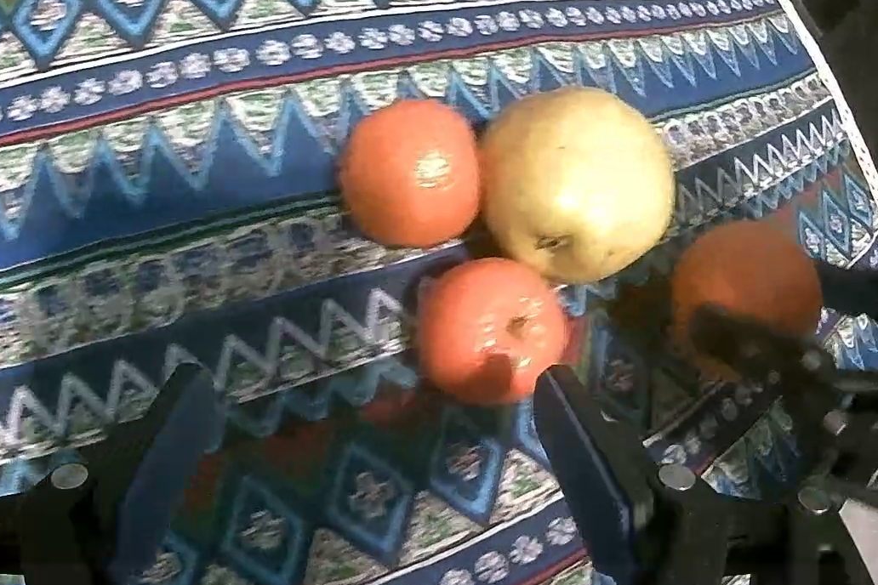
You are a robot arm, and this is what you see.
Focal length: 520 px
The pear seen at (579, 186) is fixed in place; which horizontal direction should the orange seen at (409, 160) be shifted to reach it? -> Right
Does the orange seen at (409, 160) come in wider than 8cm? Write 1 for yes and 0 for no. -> 0
